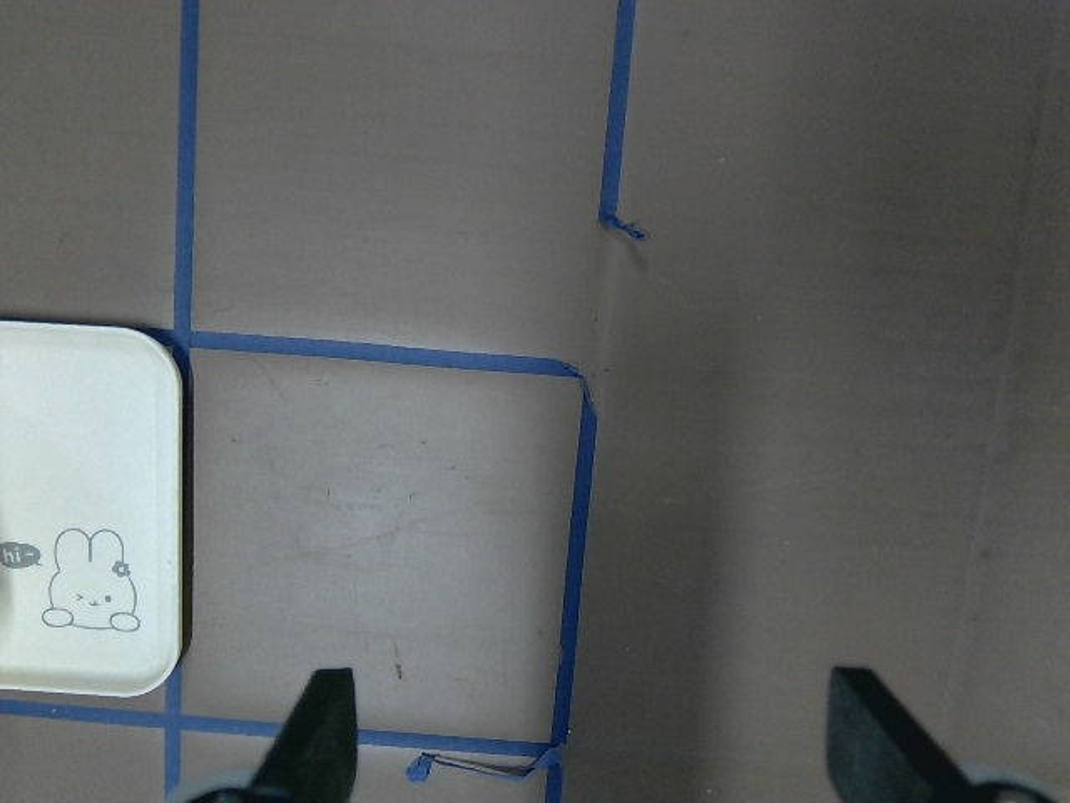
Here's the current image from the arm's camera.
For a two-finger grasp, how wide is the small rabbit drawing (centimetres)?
~4.9 cm
